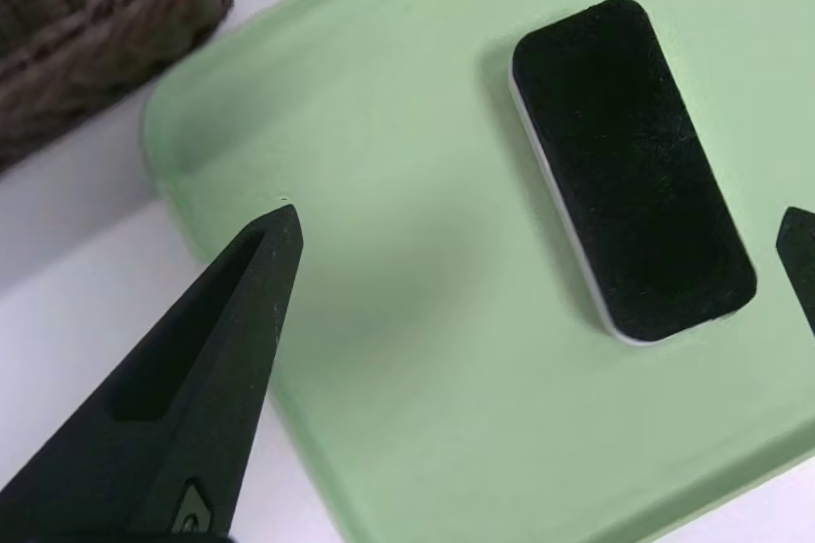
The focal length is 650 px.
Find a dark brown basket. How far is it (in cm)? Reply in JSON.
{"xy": [76, 40], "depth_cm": 18.6}
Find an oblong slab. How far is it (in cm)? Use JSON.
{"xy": [635, 170], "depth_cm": 23.8}
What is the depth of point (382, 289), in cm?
27.7
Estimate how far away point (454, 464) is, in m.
0.272
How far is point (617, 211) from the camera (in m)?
0.238
